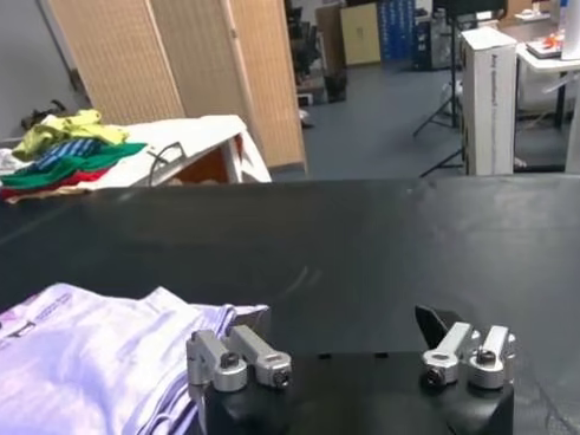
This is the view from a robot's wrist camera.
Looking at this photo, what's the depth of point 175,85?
approximately 2432mm
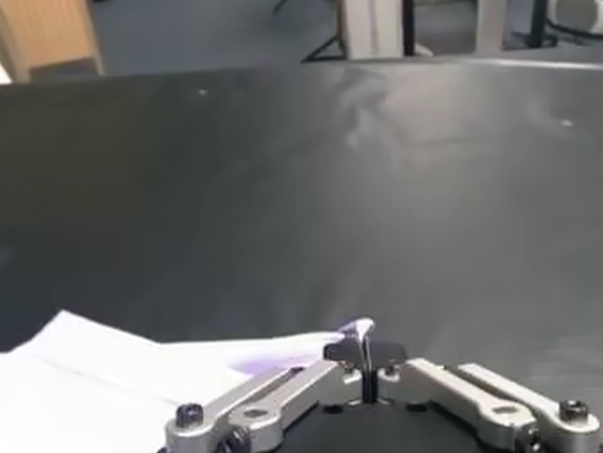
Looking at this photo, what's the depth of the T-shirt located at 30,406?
approximately 242mm
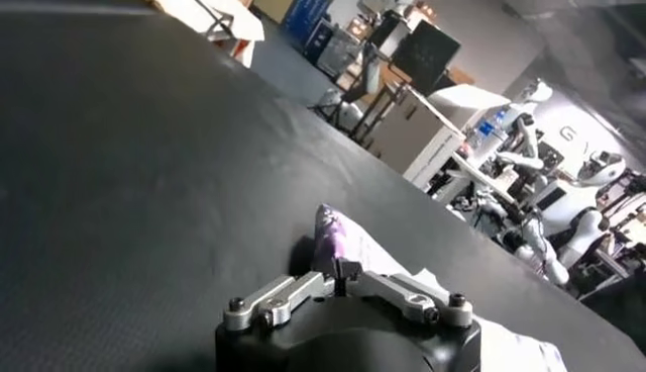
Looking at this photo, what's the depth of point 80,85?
approximately 256mm
